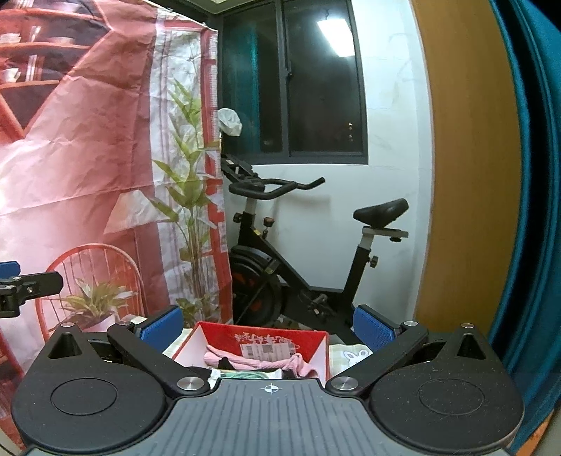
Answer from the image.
What's the camera's distance to the surface at [290, 206]?
Answer:
153cm
What distance is the point at [245, 361] from the camera at?
Answer:
56cm
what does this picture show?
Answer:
A gripper's view of a room with an open box of folded fabric in front of a black exercise bike by a window.
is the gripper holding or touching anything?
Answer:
No, the fingers are open with nothing gripped between them.
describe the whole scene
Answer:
The gripper's black and blue fingers frame the bottom of the view, with an open red and white box holding pink fabric just beyond them. Behind it, a black exercise bike stands against a white wall below a dark-framed window. A red and pink curtain printed with plants and a chair hangs on the left, and a tan panel and a teal curtain are on the right.
How much more remote from the camera is the surface at [388, 258] than the red box at [315, 345]?
Answer:
78cm
